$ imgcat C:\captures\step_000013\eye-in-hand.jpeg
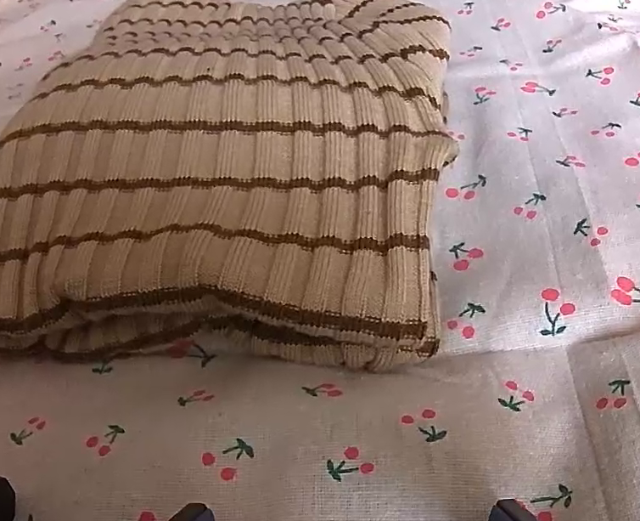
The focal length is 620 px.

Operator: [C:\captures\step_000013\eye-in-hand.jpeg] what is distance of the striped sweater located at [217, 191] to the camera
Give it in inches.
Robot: 8.3 in
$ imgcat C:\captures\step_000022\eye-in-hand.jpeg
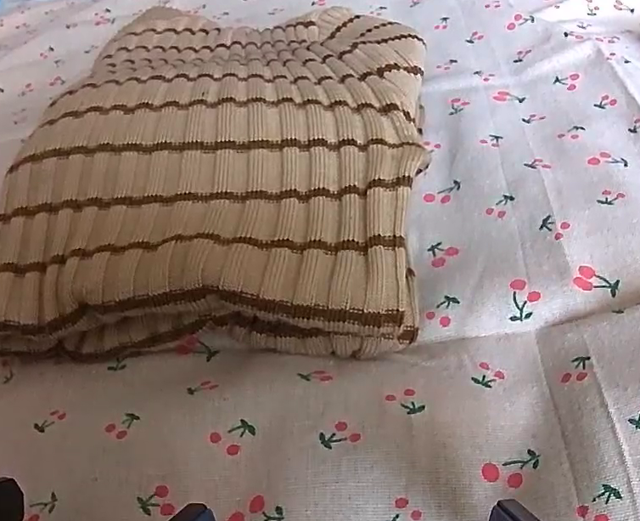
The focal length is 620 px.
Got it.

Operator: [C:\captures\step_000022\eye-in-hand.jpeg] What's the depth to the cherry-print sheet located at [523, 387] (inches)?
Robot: 8.0 in
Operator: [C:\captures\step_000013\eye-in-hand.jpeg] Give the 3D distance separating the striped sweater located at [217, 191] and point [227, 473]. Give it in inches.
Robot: 3.7 in
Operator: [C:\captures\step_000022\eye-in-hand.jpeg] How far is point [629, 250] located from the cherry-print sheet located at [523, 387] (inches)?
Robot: 2.8 in
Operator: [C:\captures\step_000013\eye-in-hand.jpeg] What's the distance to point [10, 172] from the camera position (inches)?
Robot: 8.8 in
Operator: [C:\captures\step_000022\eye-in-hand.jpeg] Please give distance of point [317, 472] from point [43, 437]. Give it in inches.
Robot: 4.0 in
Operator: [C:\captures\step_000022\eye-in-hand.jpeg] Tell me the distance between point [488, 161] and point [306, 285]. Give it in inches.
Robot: 5.2 in
